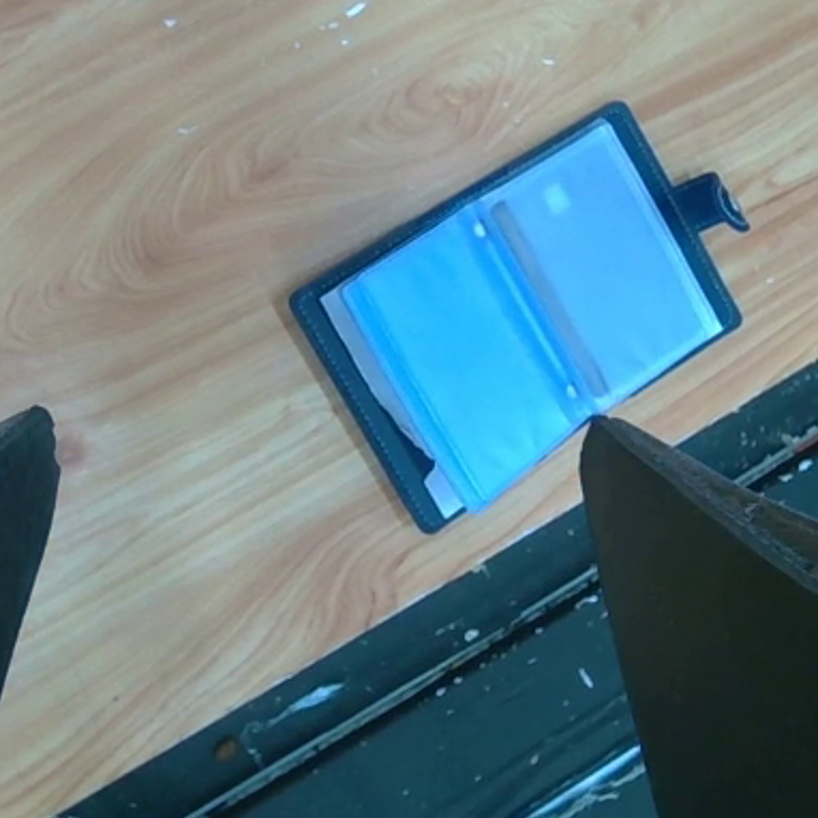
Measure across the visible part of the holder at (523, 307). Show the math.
Actual size ≈ 17.0 cm
Edges: (354, 420), (727, 193)
Size in pixels = sqrt((727 - 354)^2 + (420 - 193)^2) = 437 px
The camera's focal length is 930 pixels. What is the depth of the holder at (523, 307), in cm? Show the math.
Distance from the camera = focal length * actual size / size in pixels = 930 * 17.0 / 437 = 36.2 cm
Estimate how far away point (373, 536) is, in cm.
35.3
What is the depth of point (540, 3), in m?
0.363
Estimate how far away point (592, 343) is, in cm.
35.3
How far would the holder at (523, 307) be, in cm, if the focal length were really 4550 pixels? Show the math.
Distance from the camera = focal length * actual size / size in pixels = 4550 * 17.0 / 437 = 177.0 cm
